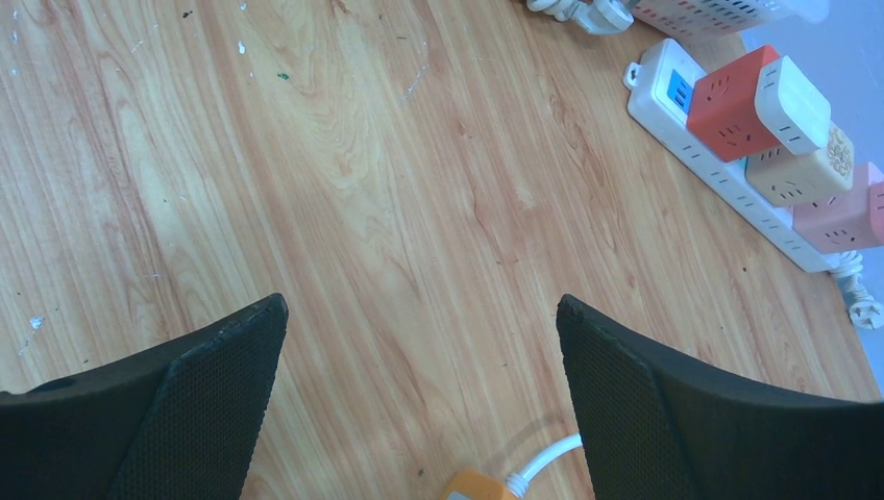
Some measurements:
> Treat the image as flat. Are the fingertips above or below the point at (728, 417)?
In the image, the fingertips are above the point at (728, 417).
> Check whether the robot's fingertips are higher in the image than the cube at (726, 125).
No.
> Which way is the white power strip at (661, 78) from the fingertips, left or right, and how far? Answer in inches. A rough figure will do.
Approximately 8in to the right.
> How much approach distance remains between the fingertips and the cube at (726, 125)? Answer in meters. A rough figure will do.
0.23m from the fingertips.
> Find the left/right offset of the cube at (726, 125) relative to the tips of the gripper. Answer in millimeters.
241mm to the right to line up with the cube at (726, 125).
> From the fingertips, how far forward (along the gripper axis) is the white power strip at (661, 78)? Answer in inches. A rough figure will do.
Around 11in to go.
